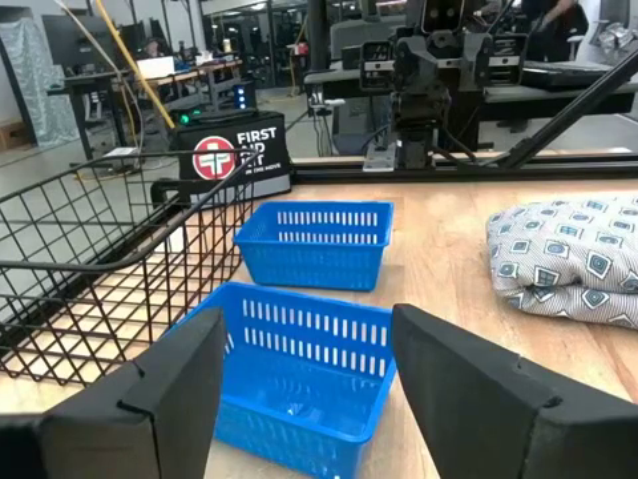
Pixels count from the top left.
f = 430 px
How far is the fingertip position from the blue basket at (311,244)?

0.291 meters

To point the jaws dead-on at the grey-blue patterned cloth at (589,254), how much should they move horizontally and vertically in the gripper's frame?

0.235 meters right, then 0.064 meters down

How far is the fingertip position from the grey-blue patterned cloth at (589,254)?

0.321 meters

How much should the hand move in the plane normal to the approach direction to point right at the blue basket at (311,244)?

0.028 meters right, then 0.081 meters down

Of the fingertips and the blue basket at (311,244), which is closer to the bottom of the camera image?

the fingertips

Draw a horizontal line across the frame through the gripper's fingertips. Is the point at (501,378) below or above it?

below

